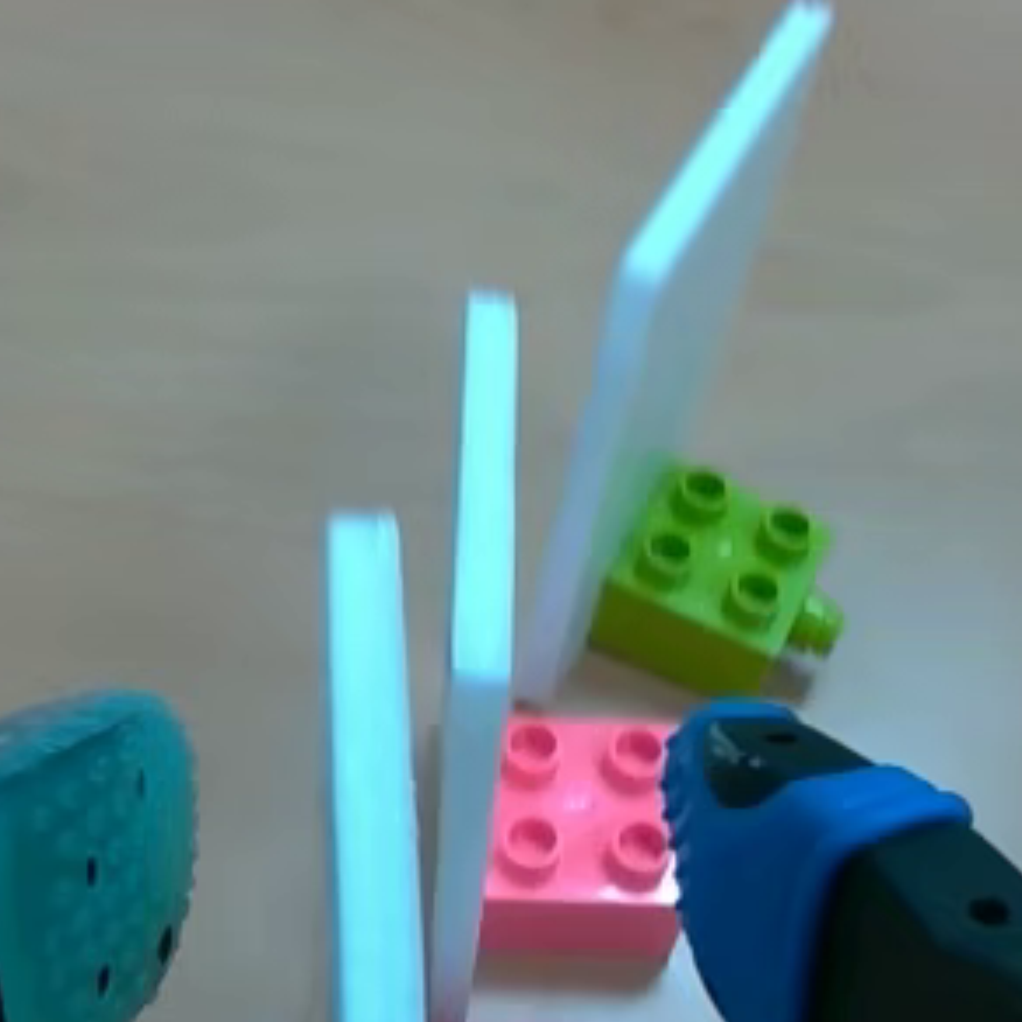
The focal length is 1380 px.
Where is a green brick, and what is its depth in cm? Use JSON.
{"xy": [712, 593], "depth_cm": 23.3}
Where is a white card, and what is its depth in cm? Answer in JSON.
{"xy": [680, 278], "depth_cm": 18.6}
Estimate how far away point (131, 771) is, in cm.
9.4
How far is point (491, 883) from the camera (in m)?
0.200
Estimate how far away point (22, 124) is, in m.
0.312
